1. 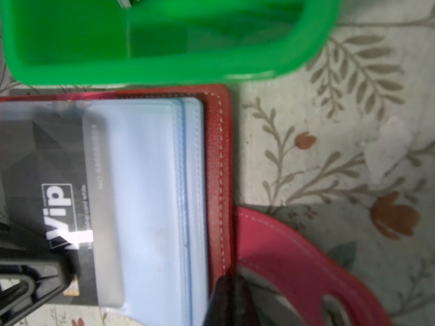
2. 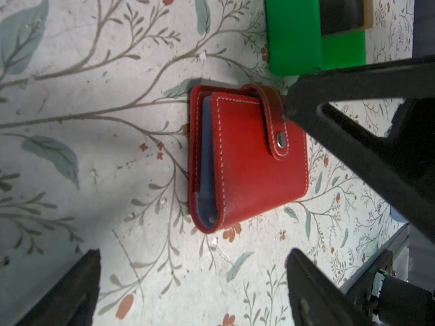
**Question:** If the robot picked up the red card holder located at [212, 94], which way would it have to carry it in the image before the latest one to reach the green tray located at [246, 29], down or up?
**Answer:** up

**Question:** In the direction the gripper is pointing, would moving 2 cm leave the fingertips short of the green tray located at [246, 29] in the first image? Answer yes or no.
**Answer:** yes

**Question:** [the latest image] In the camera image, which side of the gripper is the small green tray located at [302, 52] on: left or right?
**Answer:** right

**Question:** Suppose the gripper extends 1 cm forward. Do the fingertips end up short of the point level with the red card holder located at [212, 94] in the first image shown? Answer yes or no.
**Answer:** yes

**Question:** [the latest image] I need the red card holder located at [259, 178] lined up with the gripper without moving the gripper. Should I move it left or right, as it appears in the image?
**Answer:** left

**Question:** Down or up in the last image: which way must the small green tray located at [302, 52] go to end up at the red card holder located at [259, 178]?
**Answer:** down

